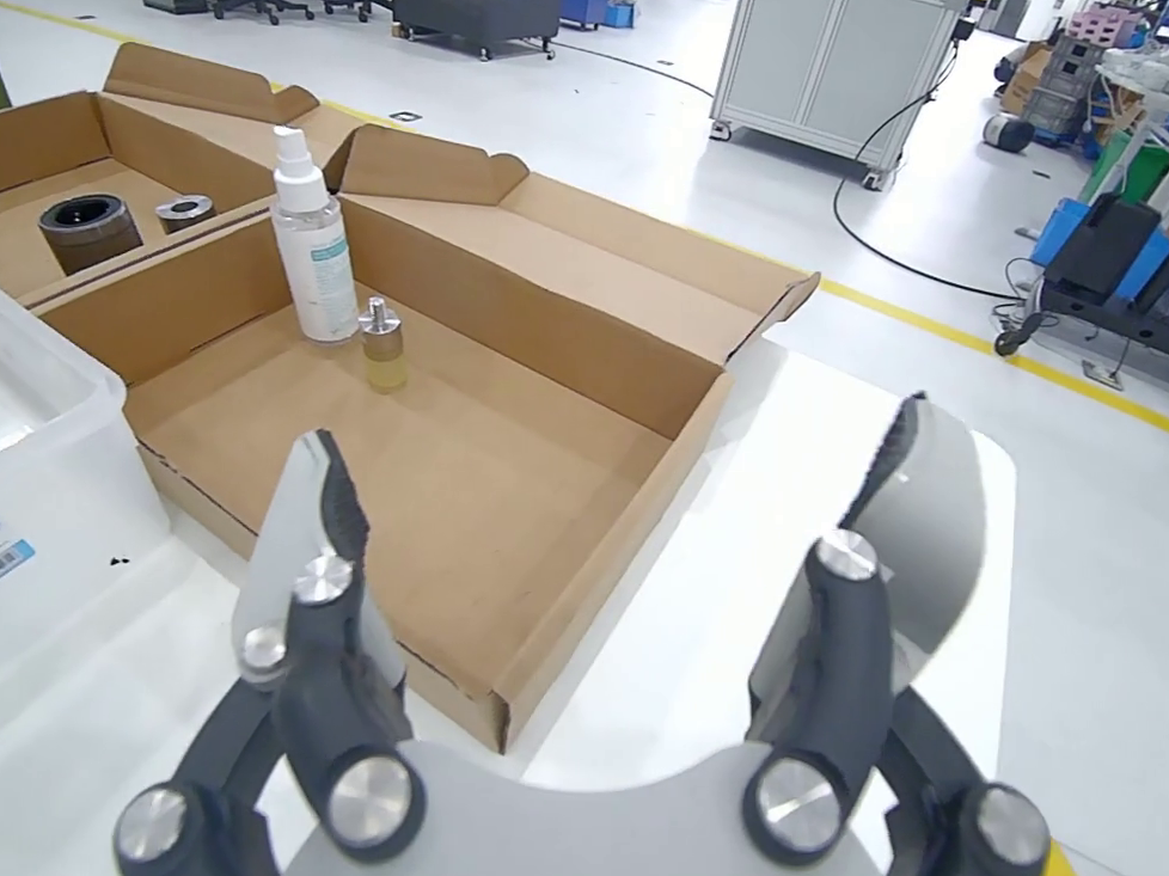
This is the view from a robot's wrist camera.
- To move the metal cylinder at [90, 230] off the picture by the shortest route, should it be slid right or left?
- left
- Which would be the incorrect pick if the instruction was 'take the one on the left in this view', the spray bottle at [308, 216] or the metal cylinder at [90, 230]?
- the spray bottle
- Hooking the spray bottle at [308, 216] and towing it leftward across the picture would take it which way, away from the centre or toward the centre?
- away from the centre
